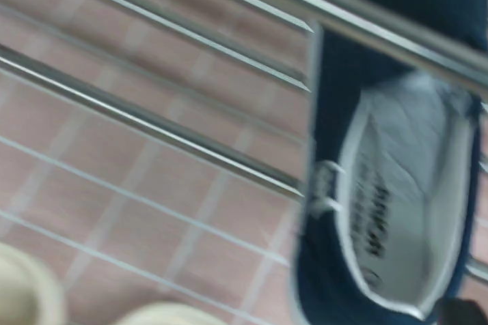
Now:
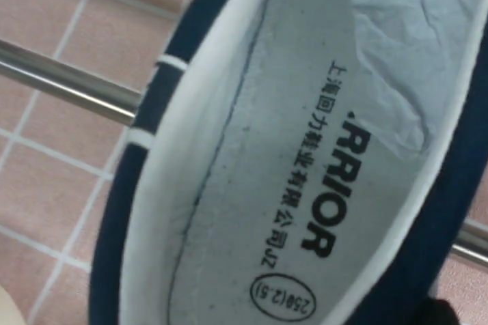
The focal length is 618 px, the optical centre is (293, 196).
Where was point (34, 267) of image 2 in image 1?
[59, 256]
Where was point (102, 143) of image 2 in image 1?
[121, 166]
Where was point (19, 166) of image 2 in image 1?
[51, 182]
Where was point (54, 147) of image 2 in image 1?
[81, 170]
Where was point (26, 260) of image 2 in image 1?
[58, 252]
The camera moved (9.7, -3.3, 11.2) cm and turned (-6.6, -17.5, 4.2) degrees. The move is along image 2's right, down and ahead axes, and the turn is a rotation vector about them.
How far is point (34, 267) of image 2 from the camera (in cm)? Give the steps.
Match in image 1: (59, 256)
Lens distortion: small
With the camera's turn undone = (59, 256) rotated by (6.6, 17.5, -4.2) degrees = (261, 192)
Shift in x = 261 − 34 = 227 px
Pixels from centre = 261 − 293 = -32 px
Depth = (focal length × move right − pixels from centre × move ahead) / shift = (618 × 9.7 − (-32) × 11.2) / 227 = (5994.6 − (-358.4)) / 227 = 6353 / 227 = 28.0 cm
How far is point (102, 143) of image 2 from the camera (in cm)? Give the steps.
Match in image 1: (121, 166)
Lens distortion: small
With the camera's turn undone = (121, 166) rotated by (6.6, 17.5, -4.2) degrees = (309, 101)
Shift in x = 309 − 102 = 207 px
Pixels from centre = 309 − 293 = 16 px
Depth = (focal length × move right − pixels from centre × move ahead) / shift = (618 × 9.7 − 16 × 11.2) / 207 = (5994.6 − 179.2) / 207 = 5815.4 / 207 = 28.1 cm
